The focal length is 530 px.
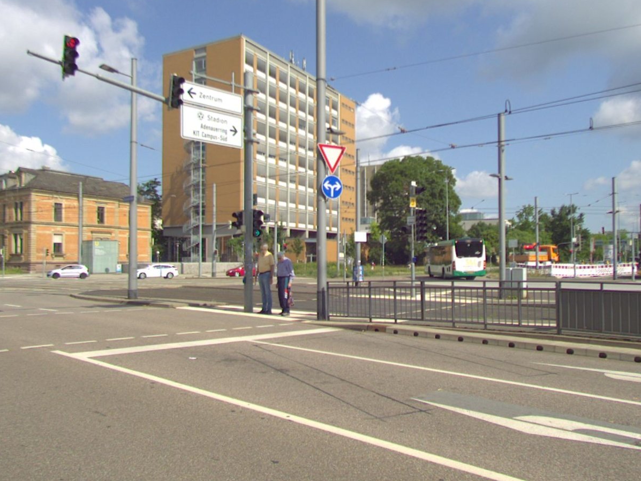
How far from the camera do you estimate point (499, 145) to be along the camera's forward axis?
70.3ft

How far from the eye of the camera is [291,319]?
46.9 ft

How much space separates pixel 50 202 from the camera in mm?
71844

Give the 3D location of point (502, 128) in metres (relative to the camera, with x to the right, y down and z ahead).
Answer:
(7.29, -4.35, 21.42)

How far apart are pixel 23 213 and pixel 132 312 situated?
63.9m

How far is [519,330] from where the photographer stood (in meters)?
10.2

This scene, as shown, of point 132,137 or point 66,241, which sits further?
point 66,241

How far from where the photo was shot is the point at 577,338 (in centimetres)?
919

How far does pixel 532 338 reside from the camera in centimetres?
977

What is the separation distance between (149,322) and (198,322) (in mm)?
1165

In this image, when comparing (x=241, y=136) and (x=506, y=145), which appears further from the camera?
(x=506, y=145)

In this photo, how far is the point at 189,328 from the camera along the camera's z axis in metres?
12.0

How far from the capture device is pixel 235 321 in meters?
13.3

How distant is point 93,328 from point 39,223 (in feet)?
220

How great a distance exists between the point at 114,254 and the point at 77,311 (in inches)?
2222

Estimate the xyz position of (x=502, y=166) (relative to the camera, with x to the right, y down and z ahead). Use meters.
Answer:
(7.29, -2.87, 21.34)

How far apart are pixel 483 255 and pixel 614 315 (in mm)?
31931

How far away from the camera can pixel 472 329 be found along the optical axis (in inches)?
423

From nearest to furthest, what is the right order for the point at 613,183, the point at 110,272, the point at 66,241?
the point at 613,183 → the point at 110,272 → the point at 66,241

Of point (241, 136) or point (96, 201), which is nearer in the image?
point (241, 136)

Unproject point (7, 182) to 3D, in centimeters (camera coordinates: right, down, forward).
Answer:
(-4328, -772, 7422)

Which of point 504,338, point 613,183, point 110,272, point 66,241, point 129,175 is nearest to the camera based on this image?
point 504,338

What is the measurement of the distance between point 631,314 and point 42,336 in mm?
10477
